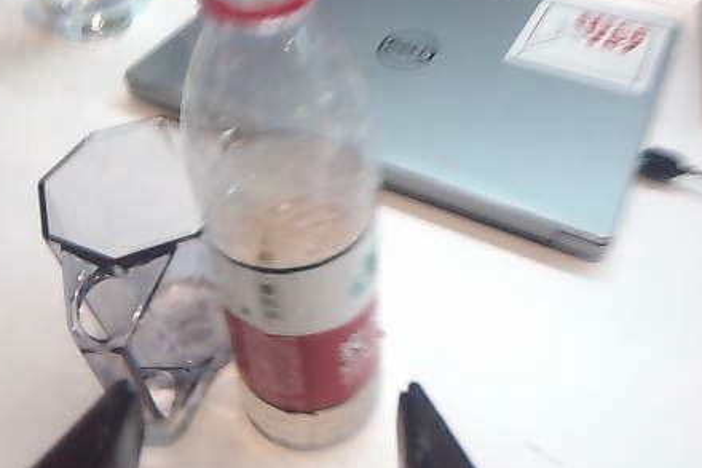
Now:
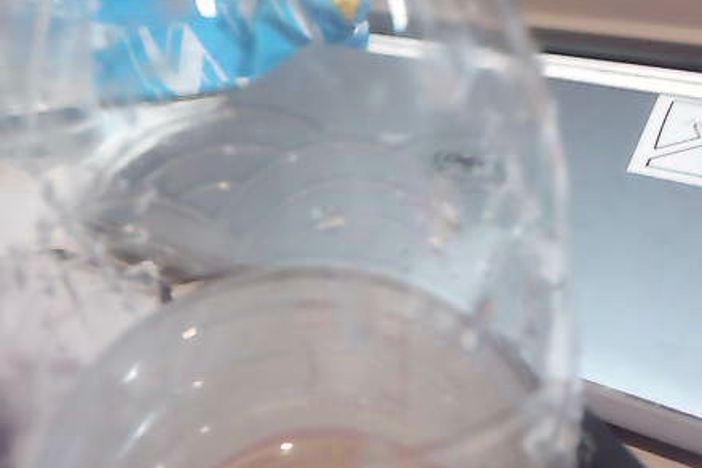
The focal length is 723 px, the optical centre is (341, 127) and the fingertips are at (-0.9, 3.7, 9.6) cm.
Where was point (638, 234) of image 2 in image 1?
[497, 104]
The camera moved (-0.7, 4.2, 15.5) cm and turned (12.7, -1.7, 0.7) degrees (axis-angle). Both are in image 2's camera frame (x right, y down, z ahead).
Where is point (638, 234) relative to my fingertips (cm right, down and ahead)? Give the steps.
Same point in image 1: (497, 104)
Lens distortion: small
Corrected for the turn = (497, 104) rotated by (-12.7, 1.7, -0.7) degrees = (523, 264)
Disparity in x = 523 - 638 = -115 px
Pixels from centre = 523 - 341 = 182 px
Depth = (focal length * move right - pixels from centre * move ahead) / disparity = (723 * (-0.7) - 182 * 15.5) / (-115) = (-506.1 - 2821) / (-115) = -3327.1 / (-115) = 28.9 cm
Right of the camera = (x - centre x) * depth / focal length = (638 - 341) * 28.9 / 723 = 11.9 cm
Down from the camera = (y - centre y) * depth / focal length = (234 - 127) * 28.9 / 723 = 4.3 cm
Offset = (right, down, depth) - fingertips = (11.9, 4.3, 28.9) - (-0.9, 3.7, 9.6) = (12.8, 0.6, 19.3) cm
Would the fingertips close on that exact spot? no
